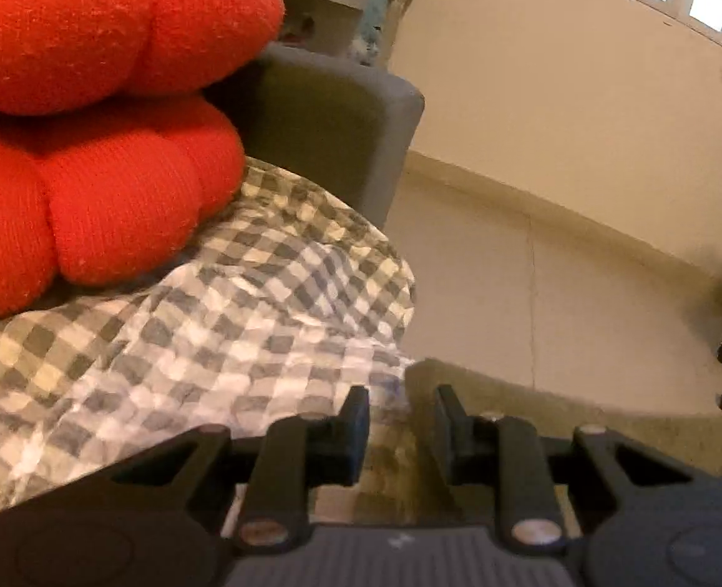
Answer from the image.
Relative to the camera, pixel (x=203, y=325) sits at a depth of 26 cm.
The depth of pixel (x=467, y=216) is 154 cm.
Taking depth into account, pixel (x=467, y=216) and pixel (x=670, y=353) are 79 cm apart.
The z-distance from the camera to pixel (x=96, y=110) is 25 cm.
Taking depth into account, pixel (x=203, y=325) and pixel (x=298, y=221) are 17 cm apart.
